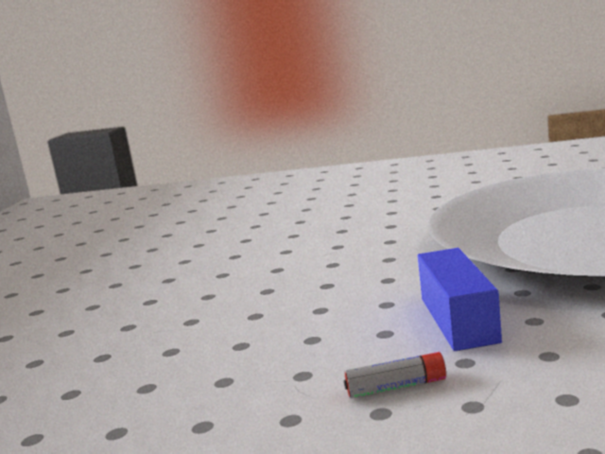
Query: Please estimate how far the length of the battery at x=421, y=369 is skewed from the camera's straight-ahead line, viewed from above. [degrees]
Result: roughly 86 degrees
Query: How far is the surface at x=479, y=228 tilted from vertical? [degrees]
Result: roughly 69 degrees
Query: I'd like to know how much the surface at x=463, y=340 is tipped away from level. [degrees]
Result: roughly 90 degrees
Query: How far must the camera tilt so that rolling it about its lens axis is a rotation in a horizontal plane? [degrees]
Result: roughly 74 degrees
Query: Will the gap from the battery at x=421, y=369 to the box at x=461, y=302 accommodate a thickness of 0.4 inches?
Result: yes
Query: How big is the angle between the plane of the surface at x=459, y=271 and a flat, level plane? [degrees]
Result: roughly 0 degrees
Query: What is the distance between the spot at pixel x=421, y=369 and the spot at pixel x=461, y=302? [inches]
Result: roughly 1.9 inches
